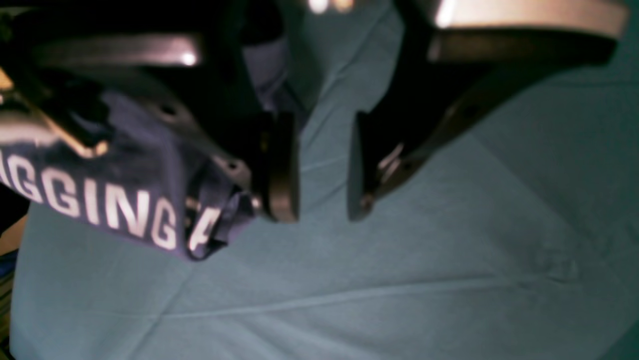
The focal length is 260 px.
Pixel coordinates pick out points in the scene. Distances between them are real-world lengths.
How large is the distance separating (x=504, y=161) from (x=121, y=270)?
0.375 meters

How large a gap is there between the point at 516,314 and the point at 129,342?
16.25 inches

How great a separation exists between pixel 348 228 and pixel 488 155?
5.02 inches

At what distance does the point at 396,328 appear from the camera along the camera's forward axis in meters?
0.264

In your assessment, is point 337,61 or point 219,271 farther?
point 219,271

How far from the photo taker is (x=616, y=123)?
188 millimetres

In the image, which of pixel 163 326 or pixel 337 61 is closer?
pixel 337 61

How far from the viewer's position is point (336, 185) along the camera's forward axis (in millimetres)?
227

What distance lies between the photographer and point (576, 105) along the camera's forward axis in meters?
0.189

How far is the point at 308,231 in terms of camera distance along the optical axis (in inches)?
9.67

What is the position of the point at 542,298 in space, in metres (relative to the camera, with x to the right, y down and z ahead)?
(0.197, 0.106, 0.236)

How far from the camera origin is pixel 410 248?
0.237 meters

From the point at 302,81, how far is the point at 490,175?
16.7cm

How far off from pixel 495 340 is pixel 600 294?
101 millimetres

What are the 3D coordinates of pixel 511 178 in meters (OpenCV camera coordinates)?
(0.151, 0.000, 0.209)

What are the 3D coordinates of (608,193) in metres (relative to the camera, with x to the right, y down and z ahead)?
(0.226, 0.011, 0.203)

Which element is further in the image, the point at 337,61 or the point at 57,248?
the point at 57,248

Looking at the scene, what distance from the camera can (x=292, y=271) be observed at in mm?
261

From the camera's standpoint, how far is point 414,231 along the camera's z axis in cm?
23.2

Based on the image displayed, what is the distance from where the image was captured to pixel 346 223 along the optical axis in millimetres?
238

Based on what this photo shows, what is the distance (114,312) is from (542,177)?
17.30 inches
